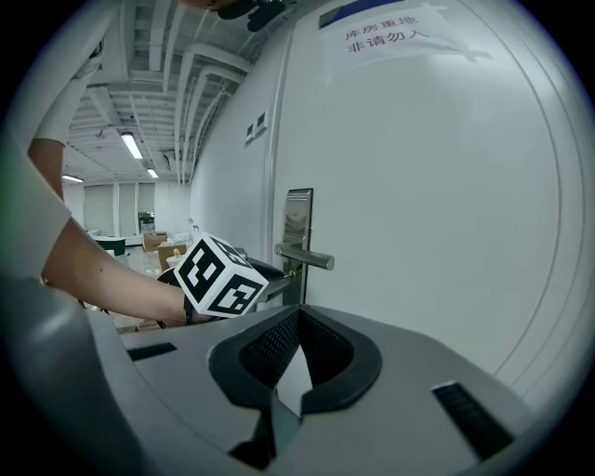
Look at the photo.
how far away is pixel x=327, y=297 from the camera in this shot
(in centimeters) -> 27.4 cm
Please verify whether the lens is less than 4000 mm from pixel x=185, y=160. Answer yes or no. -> Yes
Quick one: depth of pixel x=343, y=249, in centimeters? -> 24.4 cm
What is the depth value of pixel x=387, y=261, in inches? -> 7.6 in
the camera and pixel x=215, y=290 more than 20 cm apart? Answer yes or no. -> No
